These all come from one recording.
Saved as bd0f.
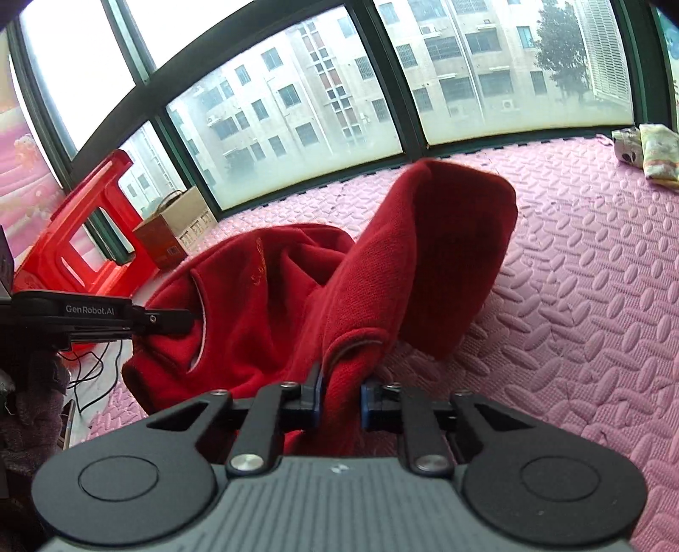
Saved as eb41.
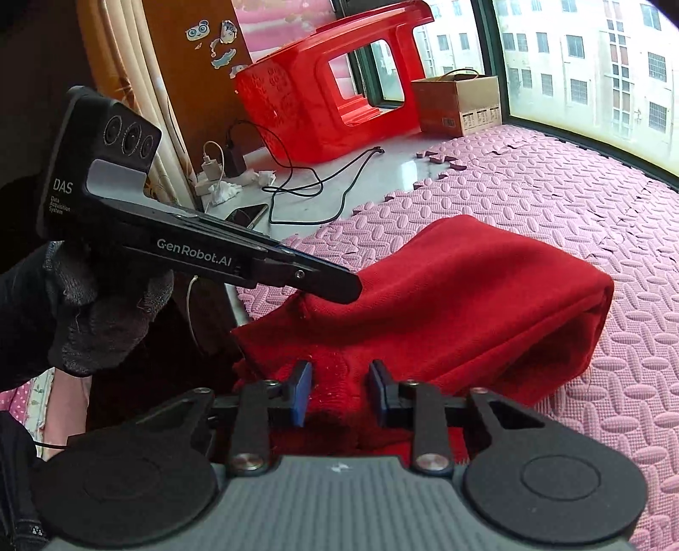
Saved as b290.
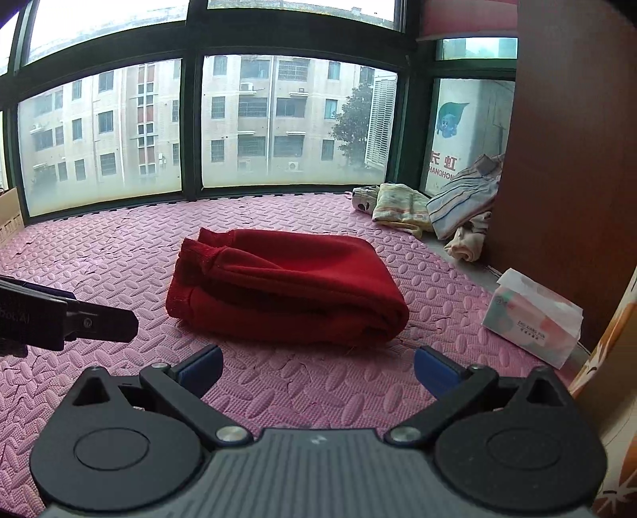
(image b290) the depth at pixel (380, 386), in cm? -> 24.3 cm
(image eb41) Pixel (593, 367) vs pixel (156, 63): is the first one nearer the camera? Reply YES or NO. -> YES
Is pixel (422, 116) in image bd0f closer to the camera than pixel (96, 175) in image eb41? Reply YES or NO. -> NO
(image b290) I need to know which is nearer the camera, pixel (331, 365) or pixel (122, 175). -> pixel (331, 365)
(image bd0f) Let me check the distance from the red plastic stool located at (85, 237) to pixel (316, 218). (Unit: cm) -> 111.1 cm
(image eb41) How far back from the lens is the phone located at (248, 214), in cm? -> 51.3 cm
